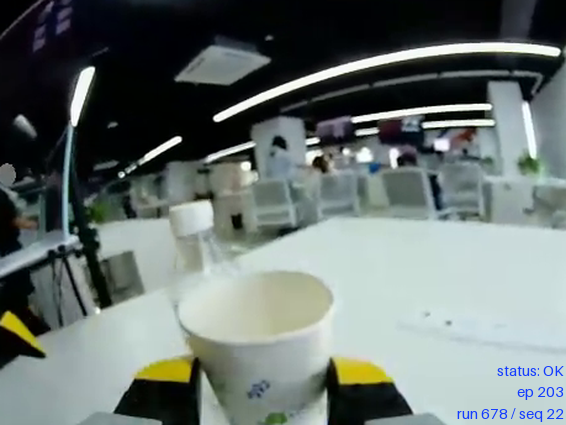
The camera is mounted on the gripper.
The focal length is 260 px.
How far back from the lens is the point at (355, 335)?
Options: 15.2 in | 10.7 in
10.7 in
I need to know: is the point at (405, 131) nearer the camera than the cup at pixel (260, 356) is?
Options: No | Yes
No
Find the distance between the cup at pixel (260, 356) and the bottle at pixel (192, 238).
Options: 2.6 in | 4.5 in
4.5 in
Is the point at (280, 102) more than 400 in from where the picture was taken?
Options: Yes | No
No
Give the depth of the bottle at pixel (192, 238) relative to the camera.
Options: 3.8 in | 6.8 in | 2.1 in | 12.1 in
6.8 in
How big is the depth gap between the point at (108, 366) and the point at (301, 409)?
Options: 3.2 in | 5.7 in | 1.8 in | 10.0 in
5.7 in
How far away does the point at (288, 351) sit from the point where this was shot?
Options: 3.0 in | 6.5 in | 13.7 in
3.0 in
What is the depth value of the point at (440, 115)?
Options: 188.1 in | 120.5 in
188.1 in
